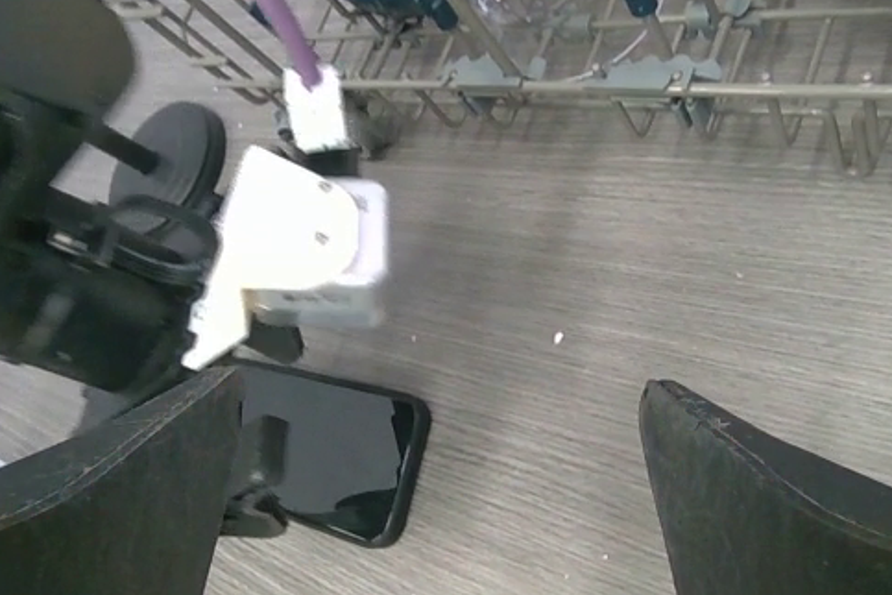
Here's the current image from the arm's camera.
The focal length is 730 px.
Counting only the direction the gripper points, the phone is ahead of the jaw tips by 3.9 inches.
The off-center distance of the phone from the gripper centerline is 1.7 inches left.
